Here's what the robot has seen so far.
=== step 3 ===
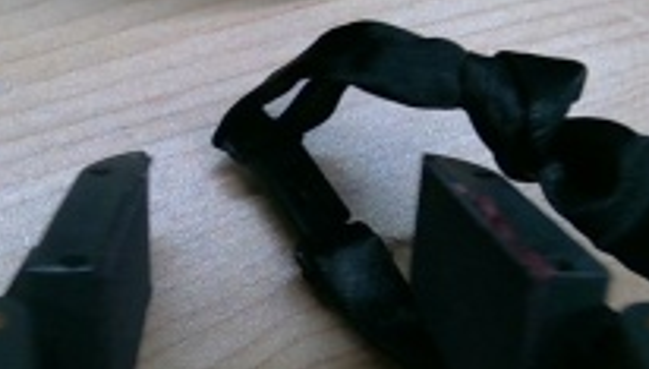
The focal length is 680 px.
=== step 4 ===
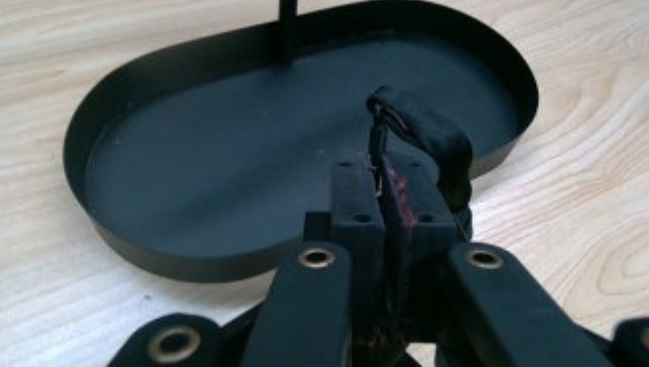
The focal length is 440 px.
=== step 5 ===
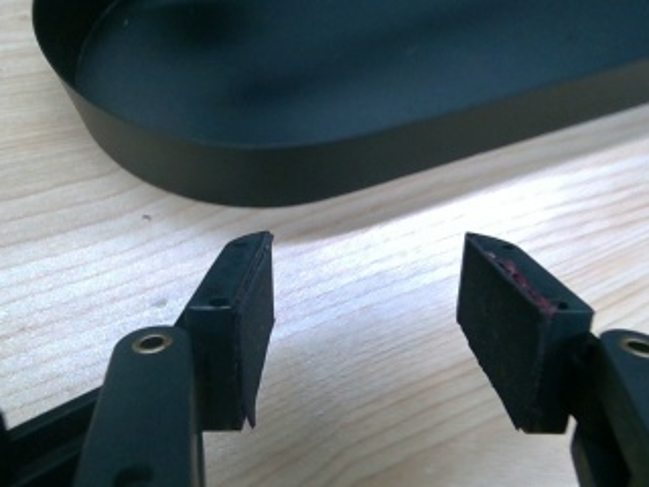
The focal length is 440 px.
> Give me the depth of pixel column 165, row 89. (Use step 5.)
16.7 centimeters
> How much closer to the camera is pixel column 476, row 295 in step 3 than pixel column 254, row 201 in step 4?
16.5 centimeters
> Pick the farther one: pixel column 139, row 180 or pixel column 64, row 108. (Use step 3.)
pixel column 64, row 108
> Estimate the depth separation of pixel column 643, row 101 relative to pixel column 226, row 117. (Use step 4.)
6.2 centimeters
